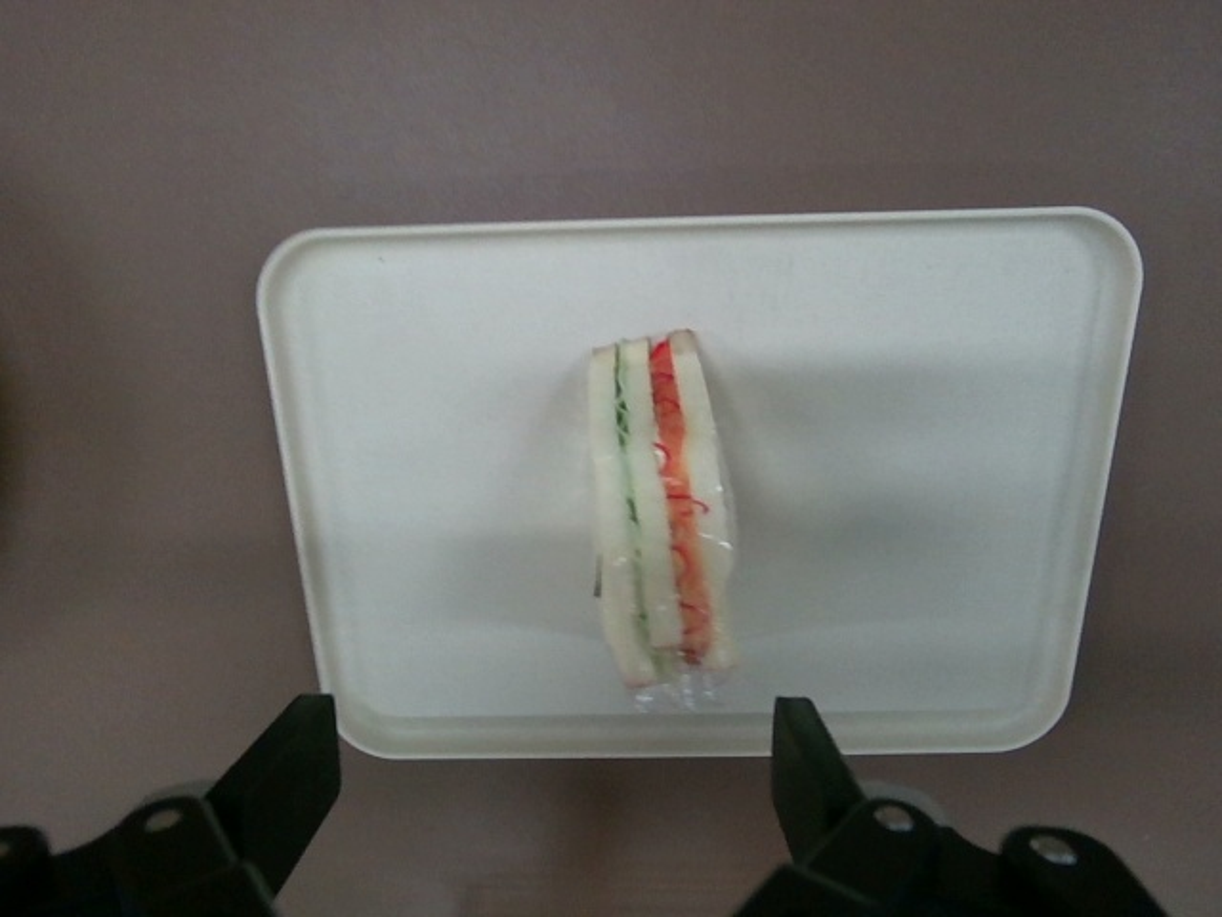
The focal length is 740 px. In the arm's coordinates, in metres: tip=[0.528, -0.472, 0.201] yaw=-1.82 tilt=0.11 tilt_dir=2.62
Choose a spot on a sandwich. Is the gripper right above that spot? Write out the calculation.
Sandwich: pixel (657, 509)
Going straight down, the gripper lands at: (593, 510)
Offset right in the picture ~ 0.025 m
Offset up in the picture ~ 0.002 m
Picture right, in the arm's axes = (cos(yaw), sin(yaw)) = (cos(-1.82), sin(-1.82)) = (-0.247, -0.969)
Picture up, in the arm's axes = (-sin(yaw), cos(yaw)) = (0.969, -0.247)
Move = offset right * picture right + offset up * picture up = 0.025 * (-0.247, -0.969) + 0.002 * (0.969, -0.247) = (-0.004, -0.025) m
Target = tip + move = (0.528, -0.472) + (-0.004, -0.025) = (0.524, -0.497) m
Distance to move = sqrt((-0.004)**2 + (-0.025)**2) = 0.025 m
Lined up (within 0.02 m)? 0.025 >= 0.02, so no
